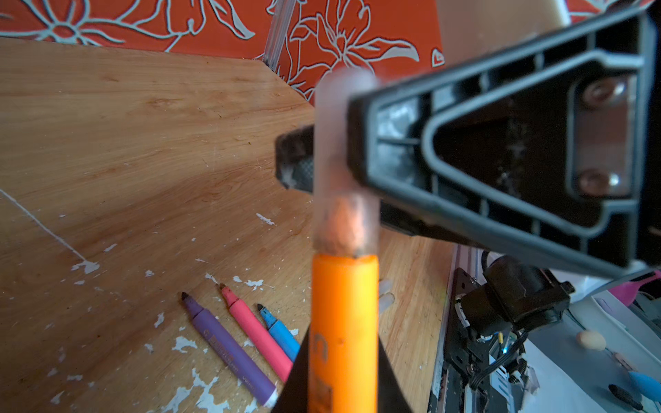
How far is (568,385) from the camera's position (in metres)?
0.41

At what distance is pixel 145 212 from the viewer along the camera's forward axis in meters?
0.26

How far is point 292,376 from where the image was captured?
0.237ft

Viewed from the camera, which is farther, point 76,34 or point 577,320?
point 577,320

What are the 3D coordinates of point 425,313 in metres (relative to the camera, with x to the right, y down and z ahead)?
(0.137, 0.166, 0.357)

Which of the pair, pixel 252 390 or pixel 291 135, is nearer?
pixel 291 135

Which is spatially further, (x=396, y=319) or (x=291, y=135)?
(x=396, y=319)

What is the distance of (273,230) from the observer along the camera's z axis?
0.32m

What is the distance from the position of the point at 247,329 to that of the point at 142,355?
0.08 meters

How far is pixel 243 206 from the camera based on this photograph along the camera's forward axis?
32.7cm

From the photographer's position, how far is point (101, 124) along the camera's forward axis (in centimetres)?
30.3

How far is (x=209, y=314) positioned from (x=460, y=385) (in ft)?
1.07

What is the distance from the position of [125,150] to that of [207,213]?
0.423 feet

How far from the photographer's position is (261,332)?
22.6 cm

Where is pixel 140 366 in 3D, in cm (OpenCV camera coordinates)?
(-15.5, 12.4, 18.3)

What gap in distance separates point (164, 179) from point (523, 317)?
49.0cm

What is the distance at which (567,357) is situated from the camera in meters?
0.46
